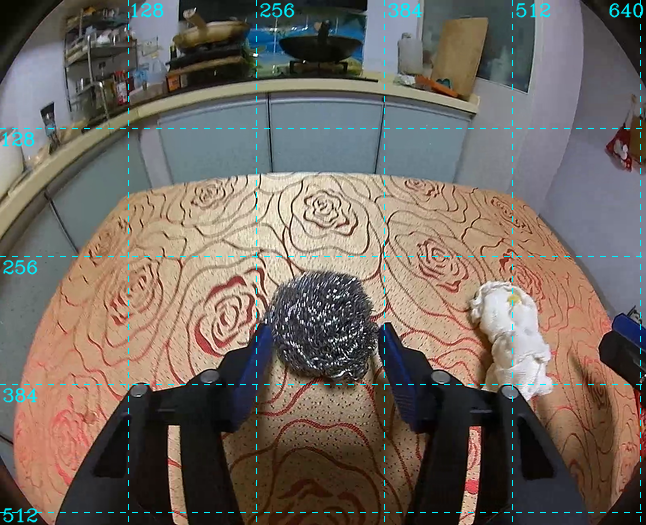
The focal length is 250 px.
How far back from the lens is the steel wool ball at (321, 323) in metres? about 0.110 m
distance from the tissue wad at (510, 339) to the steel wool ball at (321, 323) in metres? about 0.109 m
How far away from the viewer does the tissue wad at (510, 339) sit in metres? about 0.107 m
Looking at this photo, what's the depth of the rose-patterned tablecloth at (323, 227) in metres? about 0.223 m
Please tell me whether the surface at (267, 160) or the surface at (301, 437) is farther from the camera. the surface at (267, 160)
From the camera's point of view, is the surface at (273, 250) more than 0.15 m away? yes
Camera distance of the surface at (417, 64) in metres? about 0.852 m
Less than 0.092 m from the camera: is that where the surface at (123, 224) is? no
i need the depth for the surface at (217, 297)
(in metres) about 0.164 m
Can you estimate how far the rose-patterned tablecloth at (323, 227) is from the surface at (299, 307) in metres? about 0.122 m
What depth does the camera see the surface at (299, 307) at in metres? about 0.116 m
